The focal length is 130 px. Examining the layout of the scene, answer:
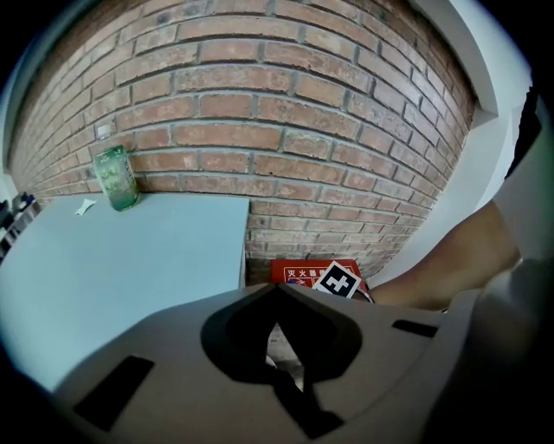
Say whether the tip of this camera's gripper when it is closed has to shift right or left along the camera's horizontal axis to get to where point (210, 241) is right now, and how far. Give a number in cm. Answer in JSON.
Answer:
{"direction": "left", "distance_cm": 12.4}

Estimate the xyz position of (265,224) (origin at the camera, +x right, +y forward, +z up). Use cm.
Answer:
(-3.7, 40.7, -1.0)

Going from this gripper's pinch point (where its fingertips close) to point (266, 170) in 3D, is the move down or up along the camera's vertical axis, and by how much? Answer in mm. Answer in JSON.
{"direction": "up", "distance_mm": 174}

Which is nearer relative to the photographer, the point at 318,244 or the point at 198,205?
the point at 198,205

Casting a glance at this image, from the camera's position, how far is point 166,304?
125mm

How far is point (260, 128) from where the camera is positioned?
23.8cm

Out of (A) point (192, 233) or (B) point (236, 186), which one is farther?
(B) point (236, 186)

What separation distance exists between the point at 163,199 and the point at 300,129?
14.81 inches

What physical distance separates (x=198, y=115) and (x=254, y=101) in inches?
4.68

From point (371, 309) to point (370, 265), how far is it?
0.900 metres

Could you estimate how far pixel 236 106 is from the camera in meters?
0.203

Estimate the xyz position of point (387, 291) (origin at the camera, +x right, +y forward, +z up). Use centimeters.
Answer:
(18.3, 16.4, -11.8)

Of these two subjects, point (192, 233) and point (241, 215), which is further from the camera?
point (241, 215)

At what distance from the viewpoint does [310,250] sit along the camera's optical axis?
20.61 inches

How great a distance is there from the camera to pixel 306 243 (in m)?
0.489

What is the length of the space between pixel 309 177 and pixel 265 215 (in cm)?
16.5

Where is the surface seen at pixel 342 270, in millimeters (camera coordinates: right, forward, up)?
(121, 219, -93)

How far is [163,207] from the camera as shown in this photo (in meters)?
0.255

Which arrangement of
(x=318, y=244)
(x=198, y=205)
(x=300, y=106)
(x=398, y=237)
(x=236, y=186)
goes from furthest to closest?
(x=398, y=237) → (x=318, y=244) → (x=236, y=186) → (x=198, y=205) → (x=300, y=106)

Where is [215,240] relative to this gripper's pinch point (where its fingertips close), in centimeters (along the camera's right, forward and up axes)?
(-11.7, 10.5, 1.9)

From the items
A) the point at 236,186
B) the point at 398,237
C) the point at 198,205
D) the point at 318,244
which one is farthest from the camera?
the point at 398,237

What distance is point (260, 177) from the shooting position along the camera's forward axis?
1.013 ft

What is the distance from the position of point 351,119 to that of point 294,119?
13.3 centimetres

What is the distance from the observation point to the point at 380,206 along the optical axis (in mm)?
405

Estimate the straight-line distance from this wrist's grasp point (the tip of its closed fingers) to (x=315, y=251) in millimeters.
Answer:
459

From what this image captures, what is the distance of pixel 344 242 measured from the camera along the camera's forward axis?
515 mm

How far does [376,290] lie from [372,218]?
34.6 cm
